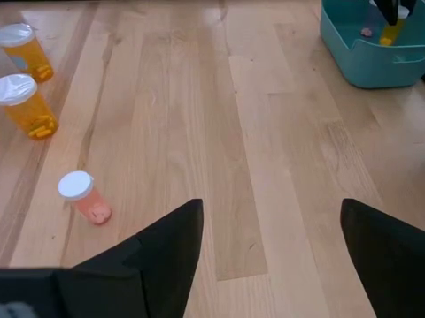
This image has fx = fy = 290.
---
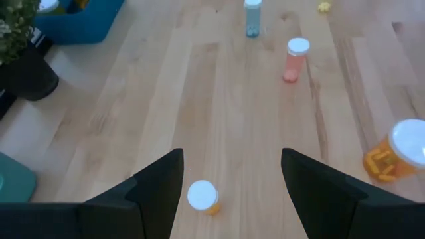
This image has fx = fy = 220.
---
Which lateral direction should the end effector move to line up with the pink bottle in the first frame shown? Left.
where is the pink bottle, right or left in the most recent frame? Right.
